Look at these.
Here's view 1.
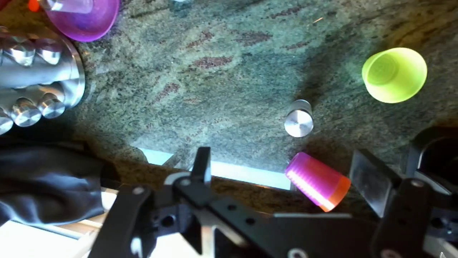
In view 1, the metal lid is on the right.
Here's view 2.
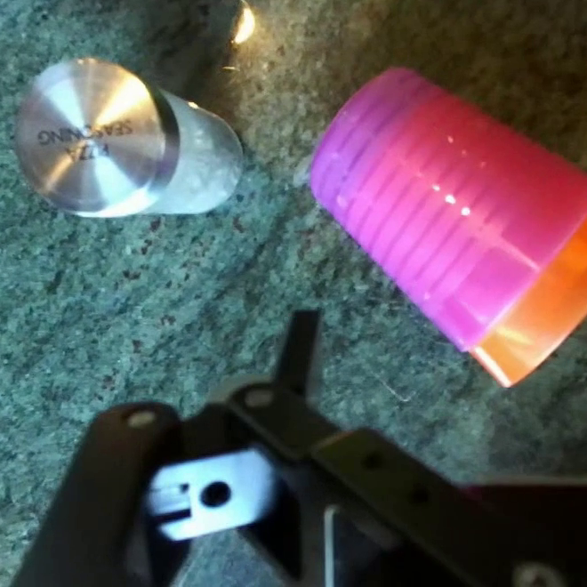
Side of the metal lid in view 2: left.
